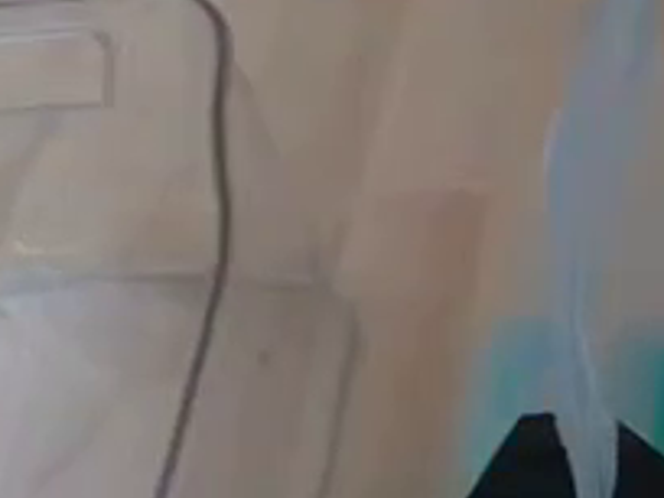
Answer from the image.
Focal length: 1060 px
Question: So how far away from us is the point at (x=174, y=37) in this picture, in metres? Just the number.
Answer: 0.405

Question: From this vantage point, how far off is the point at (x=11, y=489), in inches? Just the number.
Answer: 12.5

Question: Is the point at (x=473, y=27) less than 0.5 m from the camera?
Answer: Yes.

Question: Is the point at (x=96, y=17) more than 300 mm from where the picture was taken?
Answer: Yes.

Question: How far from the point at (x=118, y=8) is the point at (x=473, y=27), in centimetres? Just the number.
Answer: 15.0

